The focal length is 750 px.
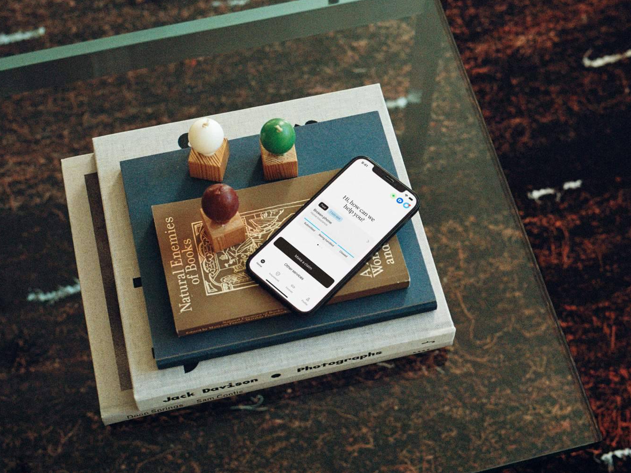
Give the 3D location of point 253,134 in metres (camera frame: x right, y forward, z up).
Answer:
(-0.08, 0.90, 0.12)

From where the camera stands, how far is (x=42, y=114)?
983 mm

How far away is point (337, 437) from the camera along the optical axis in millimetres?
833

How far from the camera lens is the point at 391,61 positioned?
3.34 feet

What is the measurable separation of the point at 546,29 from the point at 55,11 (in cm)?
90

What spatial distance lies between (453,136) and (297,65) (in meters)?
0.23

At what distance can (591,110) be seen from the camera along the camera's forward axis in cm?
139

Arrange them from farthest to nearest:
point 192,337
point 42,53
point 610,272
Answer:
point 610,272 > point 42,53 > point 192,337

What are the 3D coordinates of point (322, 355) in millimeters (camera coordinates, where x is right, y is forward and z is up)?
(8, 805, -128)

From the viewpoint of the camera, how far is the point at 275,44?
1.02 meters

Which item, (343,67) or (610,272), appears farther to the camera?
(610,272)

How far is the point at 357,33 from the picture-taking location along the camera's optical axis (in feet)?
3.39

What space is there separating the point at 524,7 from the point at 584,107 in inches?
9.3

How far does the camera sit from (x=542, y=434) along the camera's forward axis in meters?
0.84

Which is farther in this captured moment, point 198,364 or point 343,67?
point 343,67

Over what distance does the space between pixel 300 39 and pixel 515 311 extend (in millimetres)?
462

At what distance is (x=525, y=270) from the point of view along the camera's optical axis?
92 cm

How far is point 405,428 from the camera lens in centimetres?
84

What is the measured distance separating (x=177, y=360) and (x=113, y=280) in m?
0.14

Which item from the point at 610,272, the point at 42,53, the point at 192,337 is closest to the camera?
the point at 192,337

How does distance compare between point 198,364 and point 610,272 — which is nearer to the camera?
point 198,364

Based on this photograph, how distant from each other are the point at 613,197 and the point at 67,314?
0.95 m

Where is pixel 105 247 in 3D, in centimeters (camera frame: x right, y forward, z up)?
(-24, 87, -1)
